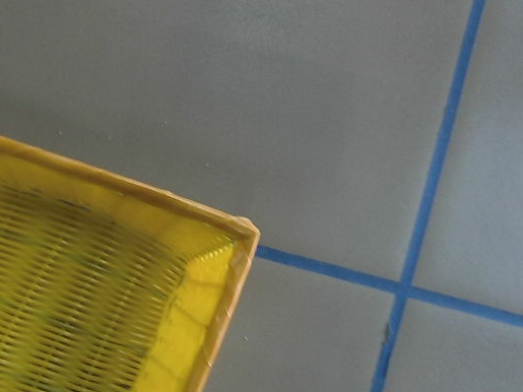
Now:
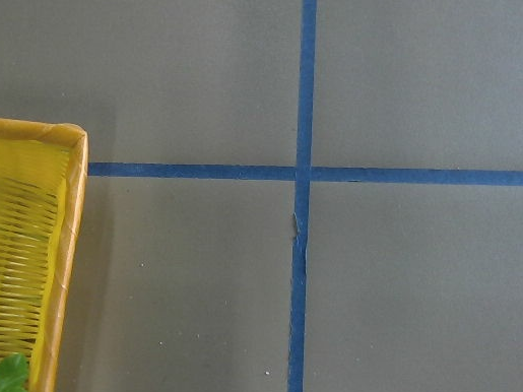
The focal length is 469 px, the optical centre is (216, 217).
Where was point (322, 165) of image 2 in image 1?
[421, 286]
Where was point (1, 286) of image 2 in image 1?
[110, 332]
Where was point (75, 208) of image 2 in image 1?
[235, 294]
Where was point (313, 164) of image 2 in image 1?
[414, 283]
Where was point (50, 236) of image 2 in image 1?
[169, 295]
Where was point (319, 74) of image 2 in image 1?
[436, 207]
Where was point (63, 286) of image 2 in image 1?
[209, 364]
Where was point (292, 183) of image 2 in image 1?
[393, 296]
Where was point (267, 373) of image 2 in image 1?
out of view
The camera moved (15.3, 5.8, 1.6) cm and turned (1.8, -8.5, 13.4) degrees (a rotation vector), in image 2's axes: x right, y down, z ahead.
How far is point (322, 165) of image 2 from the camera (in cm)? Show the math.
In image 1: (421, 286)
Lens distortion: small
With the camera's turn undone = (421, 286) rotated by (-1.8, 8.5, -13.4) degrees = (524, 245)
Parallax in x = 524 - 322 = 202 px
Pixels from centre = 524 - 216 = 308 px
Depth = (focal length * move right - pixels from centre * move ahead) / parallax = (469 * 15.3 - 308 * 1.6) / 202 = (7175.7 - 492.8) / 202 = 6682.9 / 202 = 33.1 cm
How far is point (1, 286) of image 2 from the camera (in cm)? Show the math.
In image 1: (110, 332)
Lens distortion: small
With the camera's turn undone = (110, 332) rotated by (-1.8, 8.5, -13.4) degrees = (211, 359)
Parallax in x = 211 - 1 = 210 px
Pixels from centre = 211 - 216 = -5 px
Depth = (focal length * move right - pixels from centre * move ahead) / parallax = (469 * 15.3 - (-5) * 1.6) / 210 = (7175.7 - (-8)) / 210 = 7183.7 / 210 = 34.2 cm
